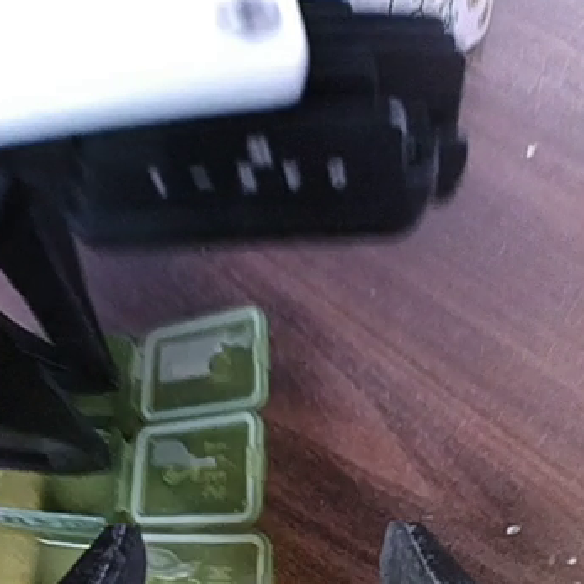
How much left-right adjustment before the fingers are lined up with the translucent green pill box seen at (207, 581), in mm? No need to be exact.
13 millimeters to the left
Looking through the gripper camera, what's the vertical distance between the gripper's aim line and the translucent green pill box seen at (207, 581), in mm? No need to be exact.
36 millimeters down
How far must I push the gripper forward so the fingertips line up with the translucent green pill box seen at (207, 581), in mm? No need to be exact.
18 millimeters
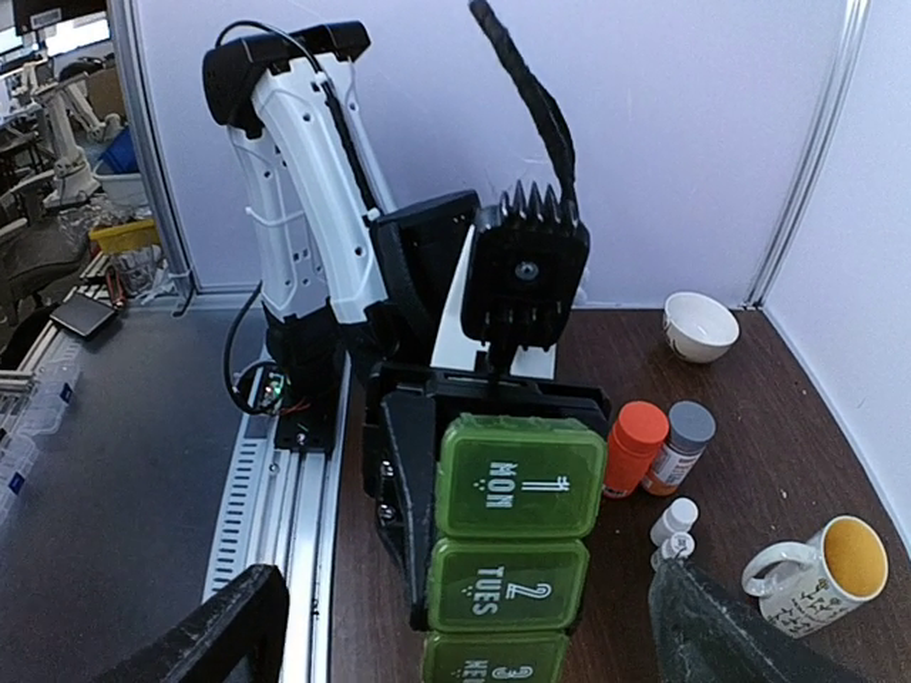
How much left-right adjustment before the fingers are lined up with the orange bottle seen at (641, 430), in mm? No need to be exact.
165 millimeters to the right
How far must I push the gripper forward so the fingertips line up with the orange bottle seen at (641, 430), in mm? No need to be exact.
294 millimeters
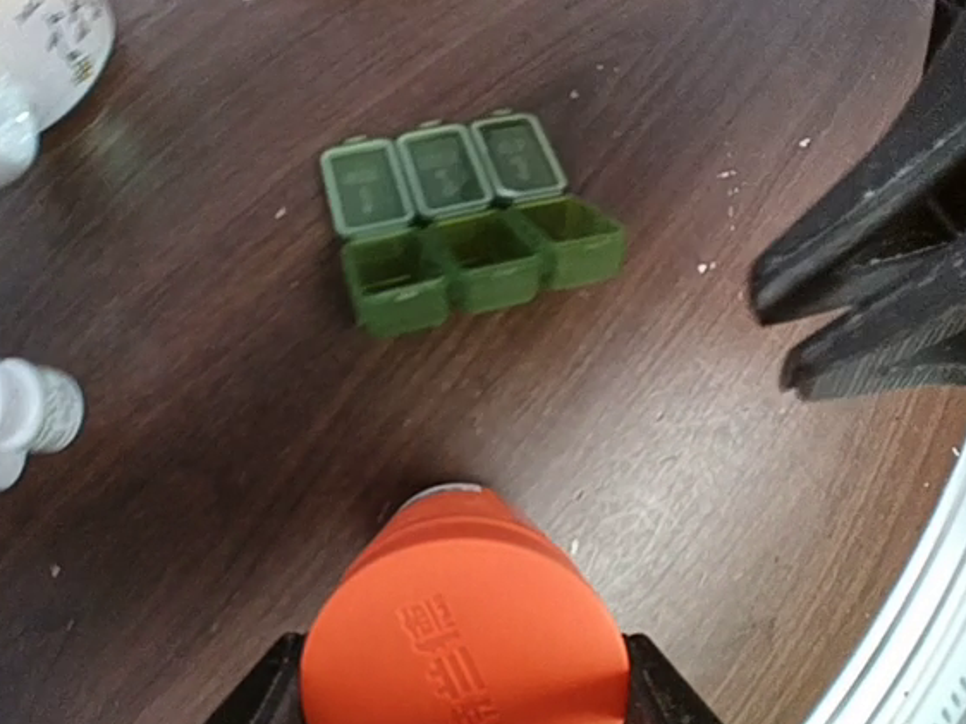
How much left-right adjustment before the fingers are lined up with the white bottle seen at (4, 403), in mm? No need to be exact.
135 millimeters to the left
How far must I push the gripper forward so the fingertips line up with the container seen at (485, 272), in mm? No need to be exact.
101 millimeters
